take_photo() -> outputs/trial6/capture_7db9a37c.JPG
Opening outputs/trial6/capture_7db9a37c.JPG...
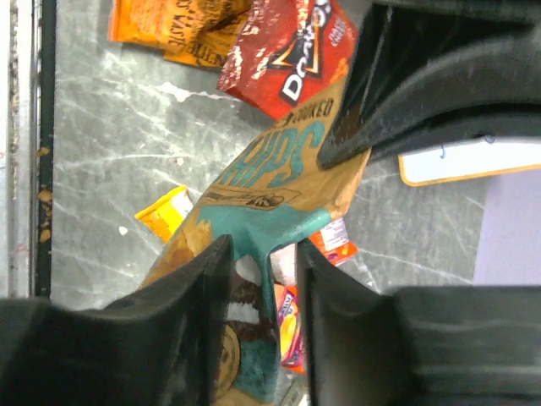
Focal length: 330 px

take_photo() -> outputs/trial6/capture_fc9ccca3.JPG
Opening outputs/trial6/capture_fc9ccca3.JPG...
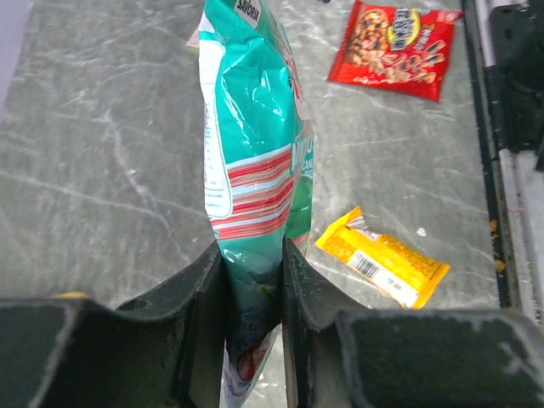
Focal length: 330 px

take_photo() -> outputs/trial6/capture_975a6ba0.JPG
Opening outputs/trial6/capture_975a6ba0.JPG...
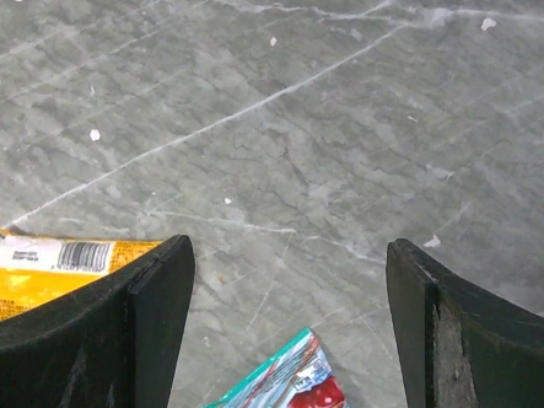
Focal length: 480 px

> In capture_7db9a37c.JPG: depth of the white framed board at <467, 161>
0.494 m
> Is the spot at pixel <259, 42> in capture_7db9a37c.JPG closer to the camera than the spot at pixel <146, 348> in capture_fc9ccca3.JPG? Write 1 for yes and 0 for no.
0
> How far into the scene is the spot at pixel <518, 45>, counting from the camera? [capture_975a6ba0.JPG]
0.299 m
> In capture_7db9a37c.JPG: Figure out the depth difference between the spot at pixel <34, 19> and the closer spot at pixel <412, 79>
0.228 m
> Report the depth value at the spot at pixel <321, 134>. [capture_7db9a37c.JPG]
0.184 m
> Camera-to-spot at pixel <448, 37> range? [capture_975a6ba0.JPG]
0.304 m
